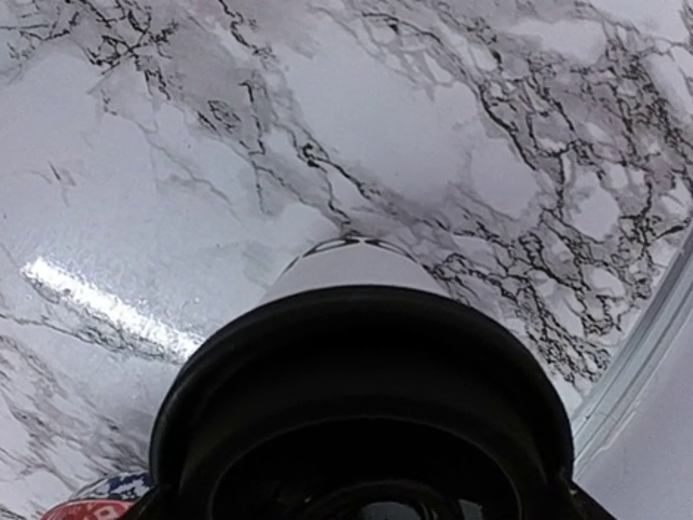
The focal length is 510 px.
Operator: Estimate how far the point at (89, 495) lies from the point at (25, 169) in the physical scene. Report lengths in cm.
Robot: ~13.5cm.
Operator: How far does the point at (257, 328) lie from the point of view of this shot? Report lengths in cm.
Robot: ~8.5cm.
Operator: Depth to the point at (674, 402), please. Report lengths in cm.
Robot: ~23.3cm.
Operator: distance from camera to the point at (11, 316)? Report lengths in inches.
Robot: ~7.9in.
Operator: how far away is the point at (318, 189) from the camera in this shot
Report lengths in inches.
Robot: ~7.4in.
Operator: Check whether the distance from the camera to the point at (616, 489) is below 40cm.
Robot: Yep.
